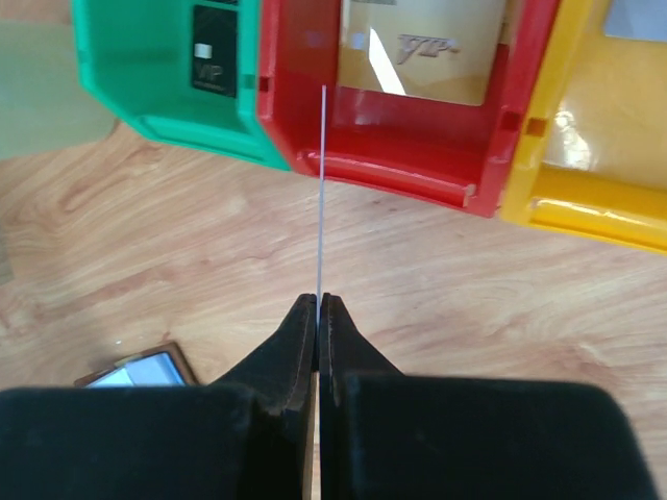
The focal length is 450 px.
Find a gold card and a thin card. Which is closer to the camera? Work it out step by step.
Gold card: pixel (418, 44), depth ≈ 23.9 cm
Thin card: pixel (213, 72), depth ≈ 30.6 cm
Depths: 23.9 < 30.6
Answer: gold card
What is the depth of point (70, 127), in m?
0.322
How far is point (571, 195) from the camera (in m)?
0.214
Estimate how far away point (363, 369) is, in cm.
8.3
